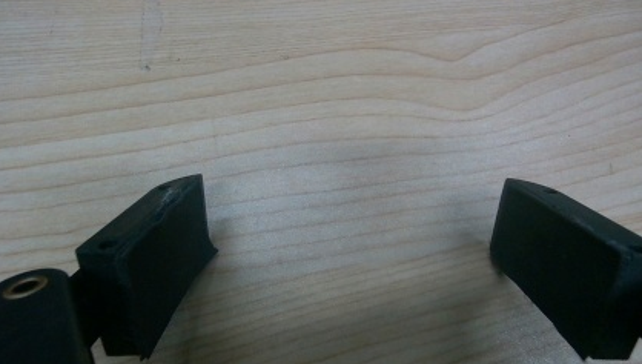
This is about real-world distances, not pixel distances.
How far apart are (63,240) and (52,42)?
0.09 meters

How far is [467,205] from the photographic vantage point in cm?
10.6

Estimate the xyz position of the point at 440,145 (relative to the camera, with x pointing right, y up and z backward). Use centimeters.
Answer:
(4.1, 1.3, -11.6)

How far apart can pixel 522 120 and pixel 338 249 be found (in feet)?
0.27

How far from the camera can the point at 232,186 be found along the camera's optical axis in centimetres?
10.9

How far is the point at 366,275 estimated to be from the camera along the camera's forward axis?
0.10m

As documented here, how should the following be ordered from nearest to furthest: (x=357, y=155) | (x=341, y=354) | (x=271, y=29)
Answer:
(x=341, y=354), (x=357, y=155), (x=271, y=29)

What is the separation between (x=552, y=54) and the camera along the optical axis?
0.446 ft

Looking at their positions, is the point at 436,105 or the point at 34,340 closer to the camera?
the point at 34,340

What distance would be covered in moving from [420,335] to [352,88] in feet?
0.29

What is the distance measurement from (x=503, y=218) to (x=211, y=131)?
0.10 m

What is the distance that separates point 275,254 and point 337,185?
0.03 meters

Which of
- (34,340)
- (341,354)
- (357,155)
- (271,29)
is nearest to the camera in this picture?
(34,340)

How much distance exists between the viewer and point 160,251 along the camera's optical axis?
0.07 metres

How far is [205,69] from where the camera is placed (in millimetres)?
131

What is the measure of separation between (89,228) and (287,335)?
70 millimetres

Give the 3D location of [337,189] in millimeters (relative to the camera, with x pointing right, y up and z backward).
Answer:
(5, -2, -108)

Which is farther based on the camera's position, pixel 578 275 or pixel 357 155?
pixel 357 155

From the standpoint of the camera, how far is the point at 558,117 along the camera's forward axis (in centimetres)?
12.2

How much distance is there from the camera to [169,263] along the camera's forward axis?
0.233 feet

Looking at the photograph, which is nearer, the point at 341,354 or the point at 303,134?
the point at 341,354

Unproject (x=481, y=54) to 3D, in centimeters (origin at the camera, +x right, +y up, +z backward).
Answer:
(6.5, 5.2, -13.5)

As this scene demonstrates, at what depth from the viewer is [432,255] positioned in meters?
0.10
